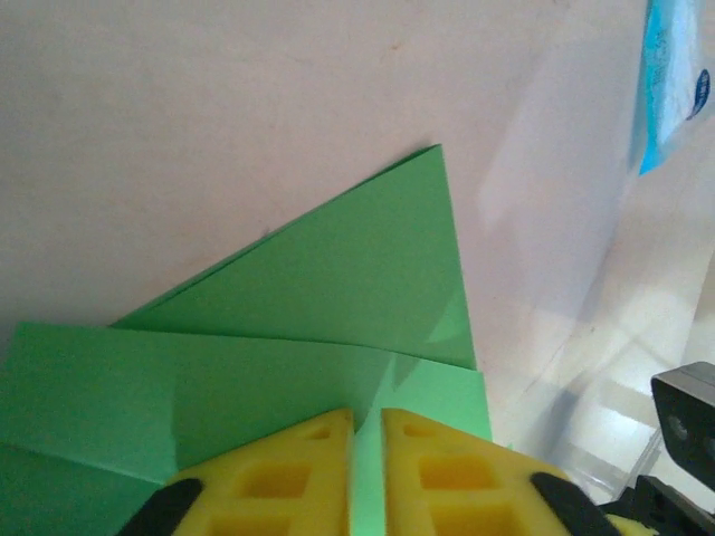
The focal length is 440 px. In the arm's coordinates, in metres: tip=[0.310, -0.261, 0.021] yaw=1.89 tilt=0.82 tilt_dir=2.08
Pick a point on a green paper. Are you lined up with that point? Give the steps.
Green paper: at (363, 273)
Going straight down, the gripper lands at: (350, 421)
Error right in the picture ≈ 0.002 m
Error up in the picture ≈ 0.035 m
Picture right, in the arm's axes = (cos(yaw), sin(yaw)) = (cos(1.89), sin(1.89)) = (-0.314, 0.949)
Picture up, in the arm's axes = (-sin(yaw), cos(yaw)) = (-0.949, -0.314)
Move = error right × picture right + error up × picture up = 0.002 × (-0.314, 0.949) + 0.035 × (-0.949, -0.314) = (-0.034, -0.009) m
Target = tip + move = (0.310, -0.261) + (-0.034, -0.009) = (0.276, -0.270) m
Length of the move = √((-0.034)² + (-0.009)²) = 0.035 m
Lined up (within 0.02 m)? 0.035 ≥ 0.02, so no
